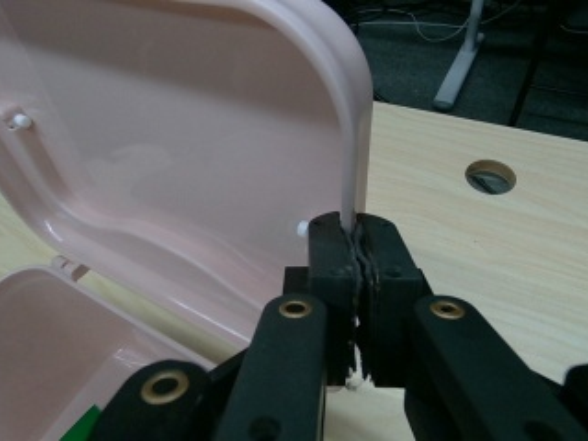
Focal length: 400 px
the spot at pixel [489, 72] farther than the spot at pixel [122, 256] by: 124.2 cm
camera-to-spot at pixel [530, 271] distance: 33.1 cm
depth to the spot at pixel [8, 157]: 22.0 cm
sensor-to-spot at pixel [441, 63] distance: 155.1 cm
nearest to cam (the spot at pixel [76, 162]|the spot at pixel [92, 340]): The spot at pixel [76, 162]
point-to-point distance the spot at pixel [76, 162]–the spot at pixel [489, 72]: 161.4 cm
